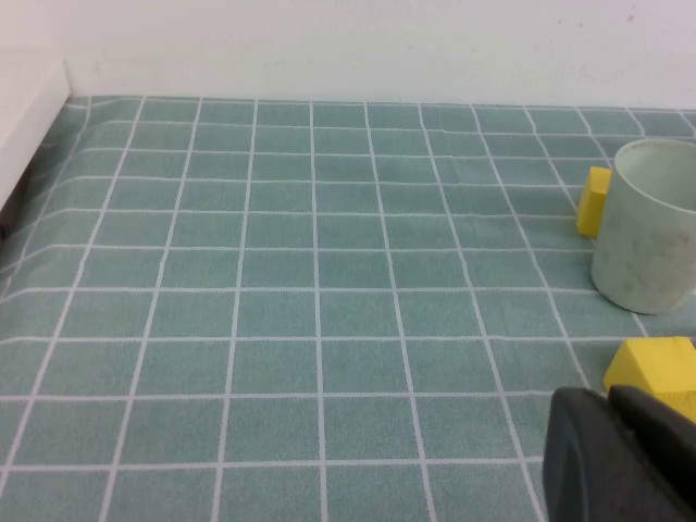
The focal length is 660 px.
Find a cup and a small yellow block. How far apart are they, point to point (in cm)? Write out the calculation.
Cup: pixel (644, 260), depth: about 38.2 cm
Small yellow block: pixel (591, 207), depth: about 46.1 cm
Gap across the image: about 3.8 cm
Depth gap = 46.1 - 38.2 = 7.9 cm
Distance = sqrt(gap across the image^2 + depth gap^2) = sqrt(3.8^2 + 7.9^2) = 8.8 cm
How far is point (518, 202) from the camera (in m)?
0.50
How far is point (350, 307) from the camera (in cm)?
40.5
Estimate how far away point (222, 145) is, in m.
0.55
